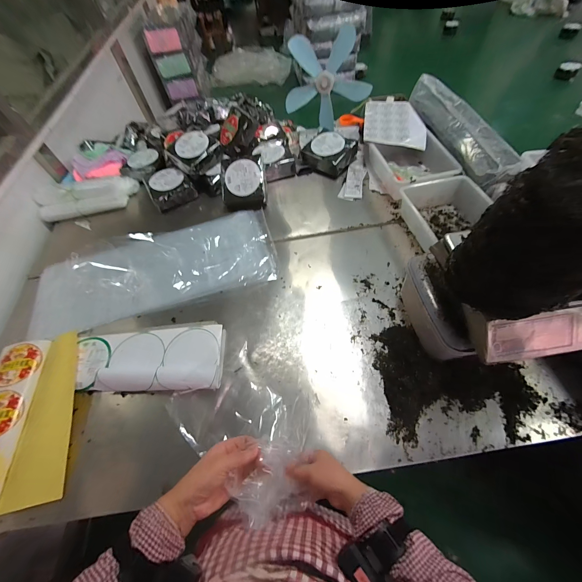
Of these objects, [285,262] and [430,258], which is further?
[285,262]

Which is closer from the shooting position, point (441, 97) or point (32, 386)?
point (32, 386)

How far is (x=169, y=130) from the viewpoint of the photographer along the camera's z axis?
130.2 cm

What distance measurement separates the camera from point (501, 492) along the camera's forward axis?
108.1cm

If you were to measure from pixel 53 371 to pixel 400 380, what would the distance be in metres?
1.02

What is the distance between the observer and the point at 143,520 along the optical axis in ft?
1.10

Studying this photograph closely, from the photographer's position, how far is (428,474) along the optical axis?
123.1cm

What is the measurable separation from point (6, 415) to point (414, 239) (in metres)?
1.38

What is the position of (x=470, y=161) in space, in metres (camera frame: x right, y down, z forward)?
(0.682, -0.492, 1.002)

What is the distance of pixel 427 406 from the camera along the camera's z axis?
0.69 meters

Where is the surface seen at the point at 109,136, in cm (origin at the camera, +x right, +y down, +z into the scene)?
(-138.9, -118.7, 202.5)

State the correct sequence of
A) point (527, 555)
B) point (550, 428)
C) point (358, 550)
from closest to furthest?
1. point (358, 550)
2. point (550, 428)
3. point (527, 555)

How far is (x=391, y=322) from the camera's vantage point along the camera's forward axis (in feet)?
2.68

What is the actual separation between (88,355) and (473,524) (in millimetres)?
1643

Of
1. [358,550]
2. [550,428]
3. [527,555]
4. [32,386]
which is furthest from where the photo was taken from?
[527,555]

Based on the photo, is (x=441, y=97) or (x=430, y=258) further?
(x=441, y=97)

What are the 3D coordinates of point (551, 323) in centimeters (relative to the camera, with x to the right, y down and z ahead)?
(55.6, 7.0, 56.4)

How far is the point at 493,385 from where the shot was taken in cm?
69.4

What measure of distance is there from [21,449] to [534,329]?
4.219ft

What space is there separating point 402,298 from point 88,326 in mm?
1061

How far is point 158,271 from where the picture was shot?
3.136ft

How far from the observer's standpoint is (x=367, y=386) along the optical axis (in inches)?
28.64

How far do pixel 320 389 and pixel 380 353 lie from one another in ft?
0.68
